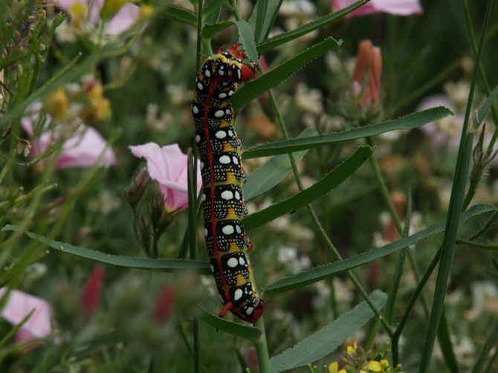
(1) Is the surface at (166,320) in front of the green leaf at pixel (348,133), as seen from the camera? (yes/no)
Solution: Yes
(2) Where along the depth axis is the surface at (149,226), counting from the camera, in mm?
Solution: Maybe 322mm.
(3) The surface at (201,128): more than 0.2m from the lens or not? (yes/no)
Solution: Yes
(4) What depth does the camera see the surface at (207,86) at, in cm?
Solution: I'd say 30cm.
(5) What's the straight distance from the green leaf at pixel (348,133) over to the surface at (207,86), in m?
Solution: I get 0.04m.
